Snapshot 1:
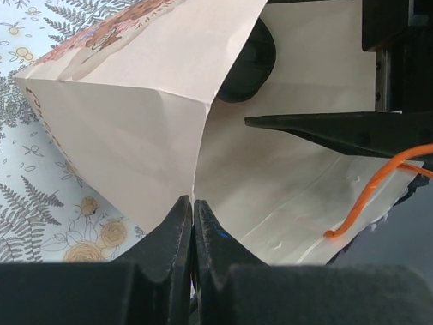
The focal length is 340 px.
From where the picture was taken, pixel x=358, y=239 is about 548 millimetres away.
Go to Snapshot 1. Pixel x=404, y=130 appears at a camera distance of 157 millimetres.
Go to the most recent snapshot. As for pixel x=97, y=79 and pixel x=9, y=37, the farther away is pixel x=9, y=37.
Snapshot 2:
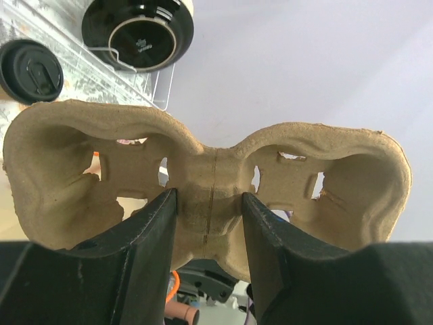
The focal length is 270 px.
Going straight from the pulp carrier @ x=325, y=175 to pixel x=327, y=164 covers 11 millimetres.
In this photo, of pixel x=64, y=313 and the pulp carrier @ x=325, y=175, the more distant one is the pulp carrier @ x=325, y=175.
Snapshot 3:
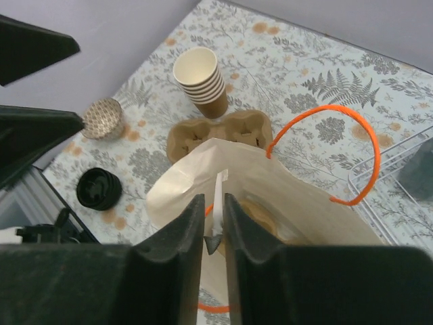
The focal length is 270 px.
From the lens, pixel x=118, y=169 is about 651 millimetres away.
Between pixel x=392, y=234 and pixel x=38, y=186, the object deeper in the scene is pixel x=38, y=186.
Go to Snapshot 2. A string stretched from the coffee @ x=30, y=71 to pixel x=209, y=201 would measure 350 millimetres.
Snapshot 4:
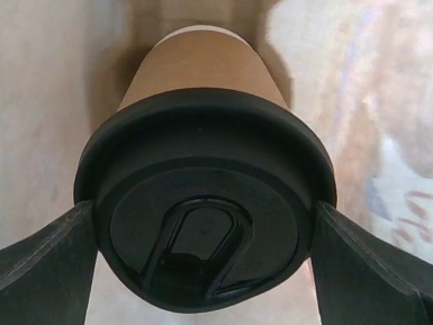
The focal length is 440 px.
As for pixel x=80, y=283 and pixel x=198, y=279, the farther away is pixel x=198, y=279.
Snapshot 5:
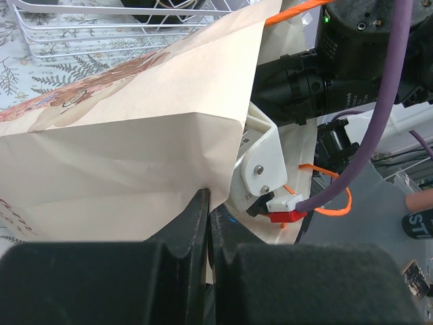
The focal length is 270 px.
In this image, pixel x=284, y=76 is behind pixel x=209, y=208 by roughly 90 millimetres.
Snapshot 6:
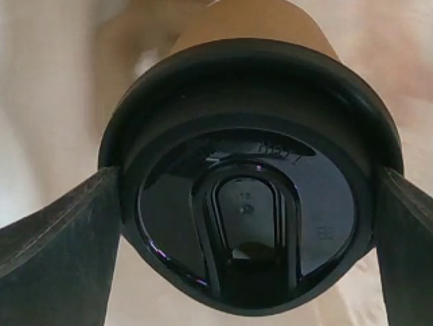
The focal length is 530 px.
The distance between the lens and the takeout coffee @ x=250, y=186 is 140 millimetres.
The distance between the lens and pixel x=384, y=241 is 131 millimetres.
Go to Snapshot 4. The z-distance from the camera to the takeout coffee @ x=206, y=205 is 132 millimetres.
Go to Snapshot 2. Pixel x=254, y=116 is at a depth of 729 millimetres.
